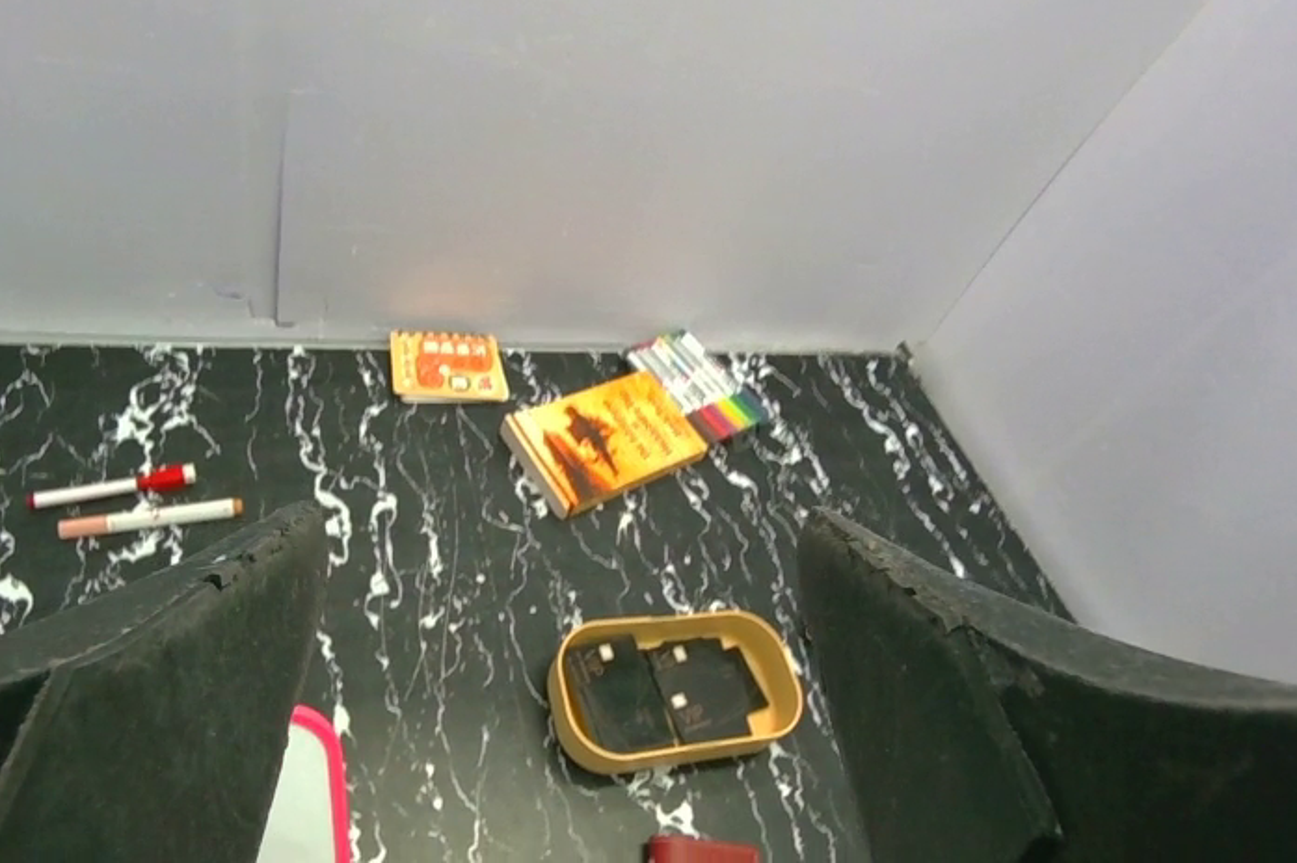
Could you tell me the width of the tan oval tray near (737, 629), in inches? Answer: 4.4 inches
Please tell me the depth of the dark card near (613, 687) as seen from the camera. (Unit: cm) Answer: 59.1 centimeters
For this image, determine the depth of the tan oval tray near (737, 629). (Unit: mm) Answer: 656 millimeters
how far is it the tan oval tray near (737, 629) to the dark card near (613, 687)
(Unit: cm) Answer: 12.6 centimeters
